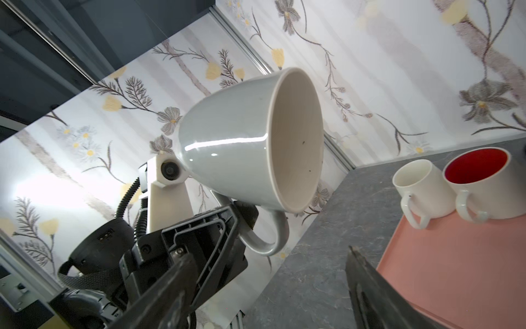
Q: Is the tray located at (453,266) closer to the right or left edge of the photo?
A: right
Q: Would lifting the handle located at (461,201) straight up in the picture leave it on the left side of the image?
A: no
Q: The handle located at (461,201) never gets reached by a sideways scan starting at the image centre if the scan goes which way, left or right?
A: left
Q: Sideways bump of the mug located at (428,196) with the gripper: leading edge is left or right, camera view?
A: right
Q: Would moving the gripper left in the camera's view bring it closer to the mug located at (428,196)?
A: no
